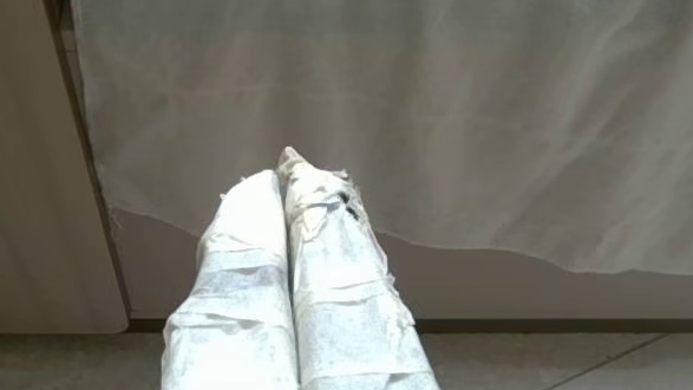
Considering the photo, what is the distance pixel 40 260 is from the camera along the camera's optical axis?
21.93 inches

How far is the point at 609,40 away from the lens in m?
0.43

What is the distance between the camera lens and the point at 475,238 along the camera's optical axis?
576 mm

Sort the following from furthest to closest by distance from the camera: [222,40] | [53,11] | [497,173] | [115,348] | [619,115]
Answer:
[115,348] → [497,173] → [619,115] → [222,40] → [53,11]

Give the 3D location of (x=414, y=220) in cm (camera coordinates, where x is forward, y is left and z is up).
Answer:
(55.1, -4.5, -1.9)

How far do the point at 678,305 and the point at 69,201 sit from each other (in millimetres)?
553

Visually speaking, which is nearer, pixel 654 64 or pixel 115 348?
pixel 654 64

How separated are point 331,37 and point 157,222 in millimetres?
210

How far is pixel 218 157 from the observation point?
476mm

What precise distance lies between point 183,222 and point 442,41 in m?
0.22

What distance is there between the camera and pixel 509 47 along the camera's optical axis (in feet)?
1.41

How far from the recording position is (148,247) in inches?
22.50

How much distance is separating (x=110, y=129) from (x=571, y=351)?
1.720ft

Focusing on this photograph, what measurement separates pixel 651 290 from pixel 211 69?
0.46m

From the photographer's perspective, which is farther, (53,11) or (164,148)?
(164,148)

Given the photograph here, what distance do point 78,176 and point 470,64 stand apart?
251 mm

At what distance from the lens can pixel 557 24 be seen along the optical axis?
42.1 centimetres

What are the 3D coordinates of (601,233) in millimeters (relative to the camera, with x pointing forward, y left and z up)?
(575, -178, -29)

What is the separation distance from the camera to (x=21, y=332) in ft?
2.32

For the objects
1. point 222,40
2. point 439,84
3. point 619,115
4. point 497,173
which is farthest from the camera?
point 497,173

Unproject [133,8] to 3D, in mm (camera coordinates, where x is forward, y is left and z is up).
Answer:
(387, 112, 97)

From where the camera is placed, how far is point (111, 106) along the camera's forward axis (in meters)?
0.43
